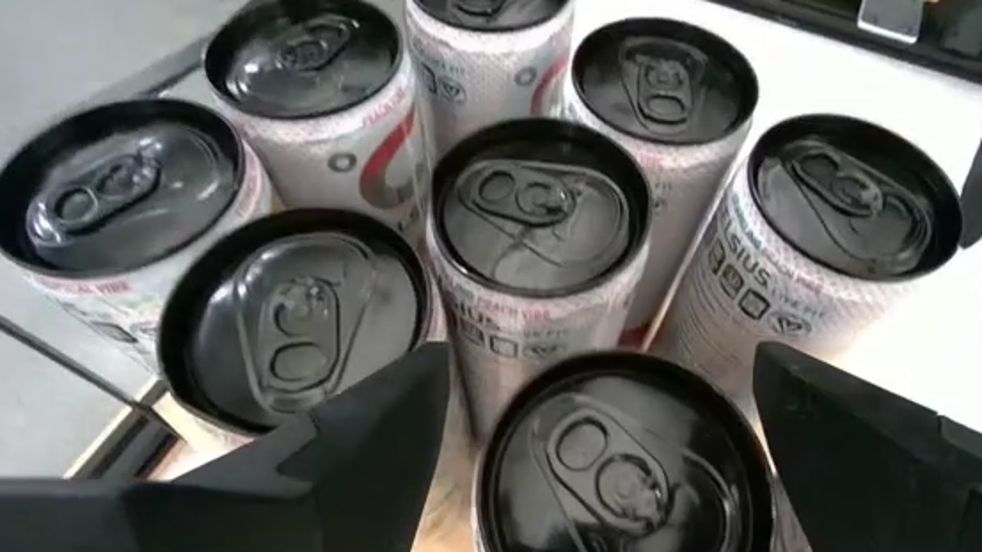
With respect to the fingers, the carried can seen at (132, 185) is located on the left.
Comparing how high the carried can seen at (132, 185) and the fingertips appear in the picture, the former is higher.
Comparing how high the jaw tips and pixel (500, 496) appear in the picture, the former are higher.
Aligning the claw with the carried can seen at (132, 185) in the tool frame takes 0.107 m to the left and 0.027 m up.
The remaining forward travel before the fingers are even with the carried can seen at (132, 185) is 0.035 m.
